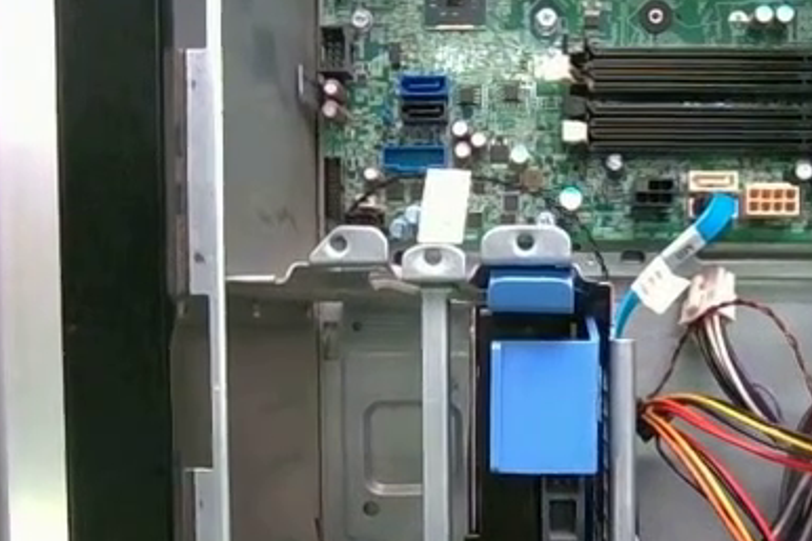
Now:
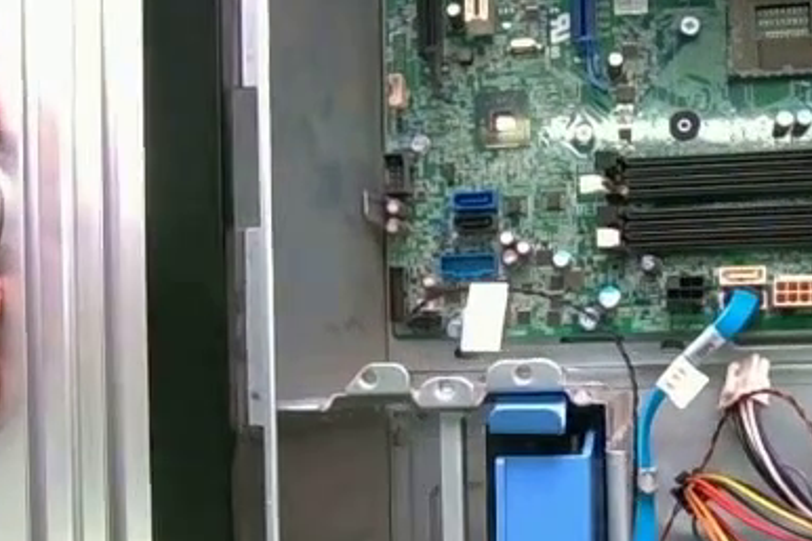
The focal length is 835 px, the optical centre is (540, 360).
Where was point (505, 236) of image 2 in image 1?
[458, 127]
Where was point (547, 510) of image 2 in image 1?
[549, 404]
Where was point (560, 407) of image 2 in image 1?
[569, 282]
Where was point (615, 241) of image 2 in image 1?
[582, 135]
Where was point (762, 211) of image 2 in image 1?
[736, 113]
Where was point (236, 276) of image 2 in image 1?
[175, 109]
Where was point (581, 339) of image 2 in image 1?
hidden
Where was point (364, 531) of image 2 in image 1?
[295, 450]
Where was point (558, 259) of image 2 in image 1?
[515, 156]
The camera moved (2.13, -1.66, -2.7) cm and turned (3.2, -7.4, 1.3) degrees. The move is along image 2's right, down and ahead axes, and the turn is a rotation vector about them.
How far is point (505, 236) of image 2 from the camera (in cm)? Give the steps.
Match in image 1: (458, 127)
Lens distortion: small
Corrected for the turn = (458, 127) rotated by (-3.2, 7.4, -1.3) degrees = (562, 178)
Disparity in y = 178 − 236 = -58 px
Pixels from centre = 178 − 360 = -182 px
Depth = (focal length × move down − pixels from centre × move ahead) ÷ disparity = (835 × (-1.66) − (-182) × (-2.7)) ÷ (-58) = (-1386.1 − 491.4) ÷ (-58) = -1877.5 ÷ (-58) = 32.4 cm
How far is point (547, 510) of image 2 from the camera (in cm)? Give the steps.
Match in image 1: (549, 404)
Lens distortion: small
Corrected for the turn = (549, 404) rotated by (-3.2, 7.4, -1.3) degrees = (659, 450)
Disparity in x = 659 − 547 = 112 px
Pixels from centre = 659 − 540 = 119 px
Depth = (focal length × move right − pixels from centre × move ahead) ÷ disparity = (835 × 2.13 − 119 × (-2.7)) ÷ 112 = (1778.55 − (-321.3)) ÷ 112 = 2099.85 ÷ 112 = 18.7 cm
